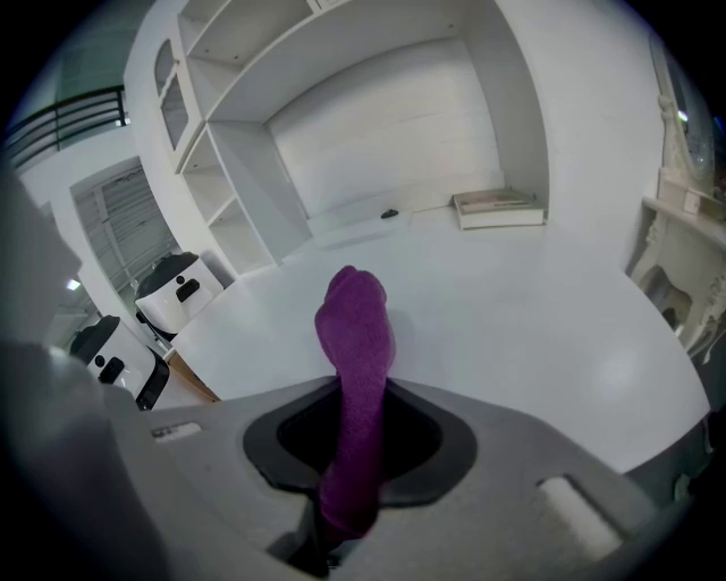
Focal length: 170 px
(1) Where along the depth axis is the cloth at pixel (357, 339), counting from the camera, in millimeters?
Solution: 97 millimetres
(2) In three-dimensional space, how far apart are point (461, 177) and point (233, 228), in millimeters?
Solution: 847 millimetres
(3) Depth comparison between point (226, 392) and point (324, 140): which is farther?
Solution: point (324, 140)
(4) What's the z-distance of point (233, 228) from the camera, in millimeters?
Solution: 578 millimetres
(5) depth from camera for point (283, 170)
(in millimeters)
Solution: 514 millimetres
